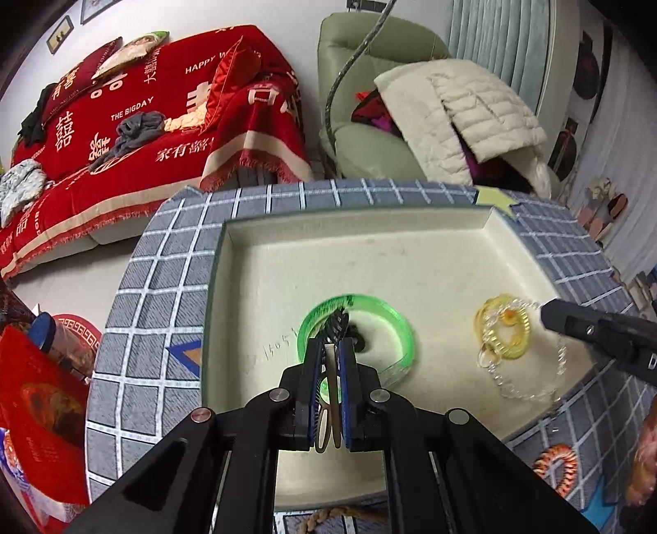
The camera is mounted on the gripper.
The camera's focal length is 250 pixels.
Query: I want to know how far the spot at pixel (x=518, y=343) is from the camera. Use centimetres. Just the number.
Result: 15.7
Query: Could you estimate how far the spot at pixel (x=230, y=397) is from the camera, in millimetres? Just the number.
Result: 136
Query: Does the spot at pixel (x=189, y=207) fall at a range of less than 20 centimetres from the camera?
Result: No
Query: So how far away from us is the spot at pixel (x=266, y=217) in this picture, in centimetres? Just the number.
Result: 21.0
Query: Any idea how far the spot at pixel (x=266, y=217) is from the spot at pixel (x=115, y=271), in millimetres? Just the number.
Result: 1179
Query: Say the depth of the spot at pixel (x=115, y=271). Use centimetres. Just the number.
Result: 87.8
